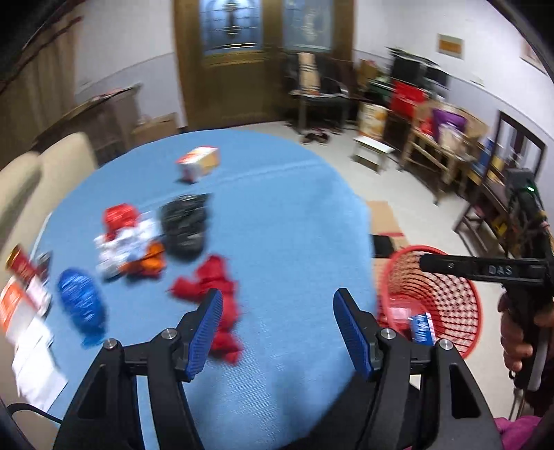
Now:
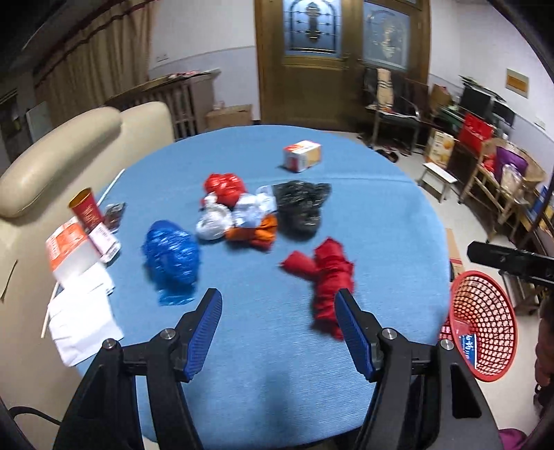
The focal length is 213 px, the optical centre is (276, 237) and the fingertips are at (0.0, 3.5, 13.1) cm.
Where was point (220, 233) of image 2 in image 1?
[115, 270]
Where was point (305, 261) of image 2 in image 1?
[188, 285]
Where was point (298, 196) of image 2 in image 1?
[176, 216]
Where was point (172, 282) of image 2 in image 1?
[85, 326]
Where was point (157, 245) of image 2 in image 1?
[63, 296]
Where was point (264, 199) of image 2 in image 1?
[148, 226]
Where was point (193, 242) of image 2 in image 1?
[93, 284]
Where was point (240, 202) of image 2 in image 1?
[122, 237]
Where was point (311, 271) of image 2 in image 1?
[194, 294]
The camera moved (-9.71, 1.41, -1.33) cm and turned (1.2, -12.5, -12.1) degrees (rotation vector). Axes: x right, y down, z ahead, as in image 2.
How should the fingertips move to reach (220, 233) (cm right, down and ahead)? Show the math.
Match in image 1: (115, 270)
Lens distortion: too large to triangulate
Estimated depth ≈ 29.9 cm
Right of the camera ≈ -8.0 cm
Down from the camera ≈ -0.7 cm
From the fingertips = (right, down, depth) − fingertips = (-8.0, -0.7, 29.9) − (0.0, 3.5, 13.1) = (-8.0, -4.2, 16.8) cm
Would closing now pinch that exact spot? no
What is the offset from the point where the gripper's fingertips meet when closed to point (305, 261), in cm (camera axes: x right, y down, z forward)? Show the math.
Match in image 1: (188, 285)
Lens distortion: too large to triangulate
Estimated depth ≈ 26.2 cm
Right of the camera = (x − centre x) × depth ÷ focal length = (305 − 276) × 26.2 ÷ 213 = 3.6 cm
Down from the camera = (y − centre y) × depth ÷ focal length = (261 − 237) × 26.2 ÷ 213 = 3.0 cm
From the fingertips = (right, down, depth) − fingertips = (3.6, 3.0, 26.2) − (0.0, 3.5, 13.1) = (3.6, -0.5, 13.1) cm
Would closing now pinch that exact spot? no
